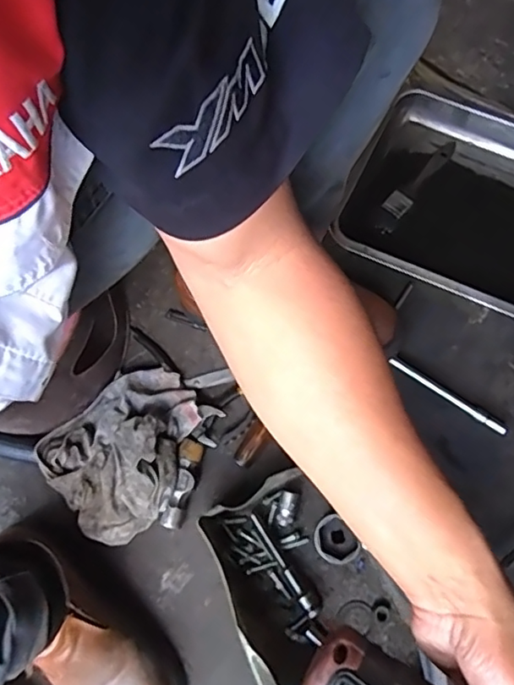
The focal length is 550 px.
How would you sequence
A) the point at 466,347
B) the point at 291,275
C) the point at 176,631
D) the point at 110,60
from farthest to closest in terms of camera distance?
the point at 466,347
the point at 176,631
the point at 291,275
the point at 110,60

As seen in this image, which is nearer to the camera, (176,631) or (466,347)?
(176,631)

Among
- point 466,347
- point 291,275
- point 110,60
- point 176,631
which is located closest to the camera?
point 110,60

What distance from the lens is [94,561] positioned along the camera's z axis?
662 millimetres

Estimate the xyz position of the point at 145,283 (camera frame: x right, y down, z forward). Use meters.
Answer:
(-0.153, -0.081, 0.754)

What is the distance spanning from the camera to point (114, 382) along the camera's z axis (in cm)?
70.9

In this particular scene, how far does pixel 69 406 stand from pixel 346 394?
0.451m

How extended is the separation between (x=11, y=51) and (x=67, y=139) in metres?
0.085

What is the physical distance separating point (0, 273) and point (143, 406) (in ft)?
1.425

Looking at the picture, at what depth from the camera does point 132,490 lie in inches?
26.13

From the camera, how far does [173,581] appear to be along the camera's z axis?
25.96 inches

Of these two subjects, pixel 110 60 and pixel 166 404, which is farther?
pixel 166 404

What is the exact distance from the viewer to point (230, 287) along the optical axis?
0.322m

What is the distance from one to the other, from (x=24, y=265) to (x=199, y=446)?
442mm

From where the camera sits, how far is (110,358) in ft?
2.300

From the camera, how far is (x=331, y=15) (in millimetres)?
250

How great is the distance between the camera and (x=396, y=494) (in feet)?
1.073

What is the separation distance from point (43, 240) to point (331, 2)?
0.173m

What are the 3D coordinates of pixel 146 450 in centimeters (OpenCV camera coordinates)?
(-12.4, 12.1, 61.6)

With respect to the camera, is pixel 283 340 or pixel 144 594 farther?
pixel 144 594

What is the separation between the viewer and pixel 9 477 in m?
0.701

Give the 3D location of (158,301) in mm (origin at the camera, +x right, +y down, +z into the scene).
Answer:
(-135, -56, 751)
